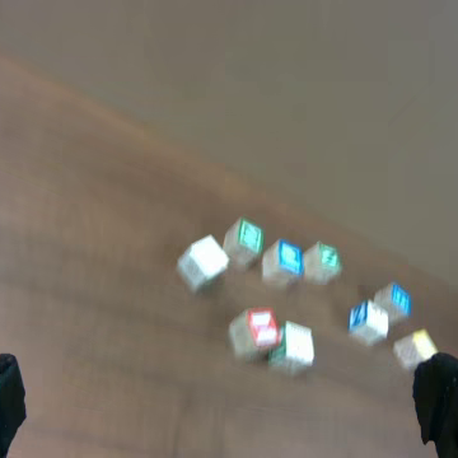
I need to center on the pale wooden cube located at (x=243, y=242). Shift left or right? right
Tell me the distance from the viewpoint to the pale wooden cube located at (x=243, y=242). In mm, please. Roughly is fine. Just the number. 414
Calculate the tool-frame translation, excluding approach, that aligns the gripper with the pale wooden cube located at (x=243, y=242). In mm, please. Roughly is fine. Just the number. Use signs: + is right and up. [16, -121]
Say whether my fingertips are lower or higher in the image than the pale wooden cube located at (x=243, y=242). lower
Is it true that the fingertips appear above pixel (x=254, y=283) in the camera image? no
